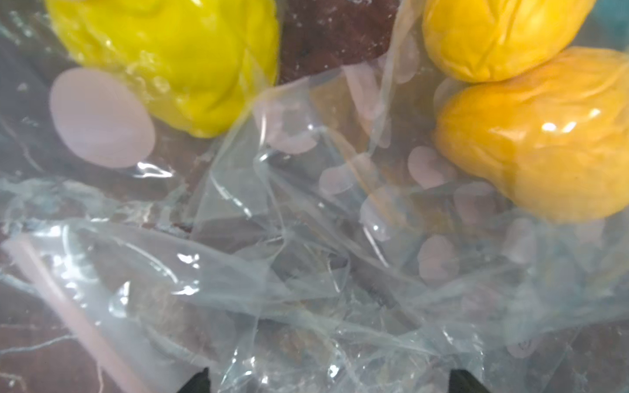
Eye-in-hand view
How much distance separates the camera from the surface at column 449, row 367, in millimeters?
The surface at column 449, row 367 lies at roughly 160 millimeters from the camera.
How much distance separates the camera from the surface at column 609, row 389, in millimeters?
The surface at column 609, row 389 lies at roughly 187 millimeters from the camera.
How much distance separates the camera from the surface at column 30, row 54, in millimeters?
The surface at column 30, row 54 lies at roughly 123 millimeters from the camera.
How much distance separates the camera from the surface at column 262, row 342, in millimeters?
The surface at column 262, row 342 lies at roughly 139 millimeters from the camera.
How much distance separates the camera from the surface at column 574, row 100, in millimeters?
The surface at column 574, row 100 lies at roughly 108 millimeters from the camera.
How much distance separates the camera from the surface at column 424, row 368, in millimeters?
The surface at column 424, row 368 lies at roughly 157 millimeters from the camera.
